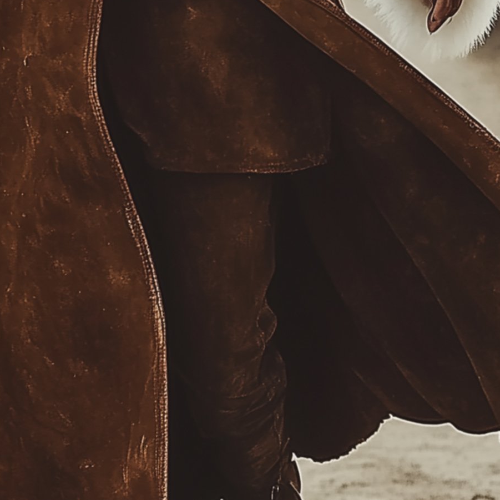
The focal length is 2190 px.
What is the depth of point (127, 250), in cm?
313.6
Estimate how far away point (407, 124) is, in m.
3.193
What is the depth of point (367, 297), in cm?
342.3
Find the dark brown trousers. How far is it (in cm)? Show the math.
Position in the image: (222, 313)
Endpoints: (200, 175), (248, 486)
Span in the image = √((248 − 200)² + (486 − 175)²) = 315 px
Real span ≈ 47.2 cm
Distance = focal length × real span / span in the image = 2190 × 47.2 / 315 = 328.2 cm
